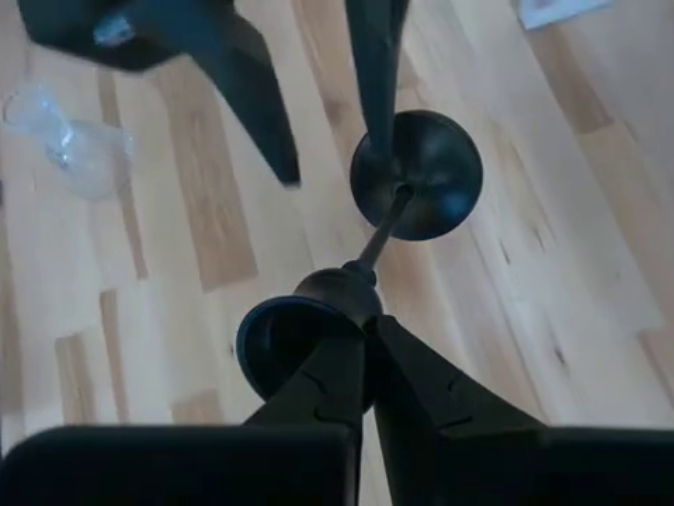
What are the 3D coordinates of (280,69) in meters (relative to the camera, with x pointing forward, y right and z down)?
(0.398, -0.050, -0.159)

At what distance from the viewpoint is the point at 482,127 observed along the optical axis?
36.3 cm

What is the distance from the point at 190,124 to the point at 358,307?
345mm

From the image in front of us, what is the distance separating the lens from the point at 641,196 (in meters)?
0.34

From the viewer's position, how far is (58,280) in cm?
37.5

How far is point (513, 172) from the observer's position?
352mm

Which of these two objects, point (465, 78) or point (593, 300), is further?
point (465, 78)

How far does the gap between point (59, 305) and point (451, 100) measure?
360mm

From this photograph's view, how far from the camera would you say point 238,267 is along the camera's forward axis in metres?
0.36

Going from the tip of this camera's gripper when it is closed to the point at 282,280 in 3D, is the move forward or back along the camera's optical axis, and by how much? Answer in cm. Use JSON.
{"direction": "forward", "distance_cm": 24.3}

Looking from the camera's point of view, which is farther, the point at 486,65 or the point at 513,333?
the point at 486,65

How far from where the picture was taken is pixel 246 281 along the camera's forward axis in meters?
0.36

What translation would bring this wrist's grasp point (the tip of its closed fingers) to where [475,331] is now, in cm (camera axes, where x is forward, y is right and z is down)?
(21.7, 9.0, 3.6)

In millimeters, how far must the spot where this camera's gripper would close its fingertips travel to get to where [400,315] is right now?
230

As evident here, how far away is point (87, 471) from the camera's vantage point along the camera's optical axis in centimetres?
3.5

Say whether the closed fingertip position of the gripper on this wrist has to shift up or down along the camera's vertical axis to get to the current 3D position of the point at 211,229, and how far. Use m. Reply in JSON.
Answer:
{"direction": "up", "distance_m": 0.038}

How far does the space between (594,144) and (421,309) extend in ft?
0.59

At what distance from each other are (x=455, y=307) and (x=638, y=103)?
8.25 inches

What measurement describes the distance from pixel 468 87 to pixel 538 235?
0.13 m

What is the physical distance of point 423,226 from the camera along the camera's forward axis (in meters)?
0.17

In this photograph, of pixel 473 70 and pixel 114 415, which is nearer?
pixel 114 415

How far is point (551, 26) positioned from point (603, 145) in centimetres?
11.0

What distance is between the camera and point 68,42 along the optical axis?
0.546 feet

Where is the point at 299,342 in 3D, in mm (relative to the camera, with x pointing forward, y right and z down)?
(109, -9, 21)

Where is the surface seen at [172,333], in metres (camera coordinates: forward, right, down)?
(0.352, -0.128, 0.063)
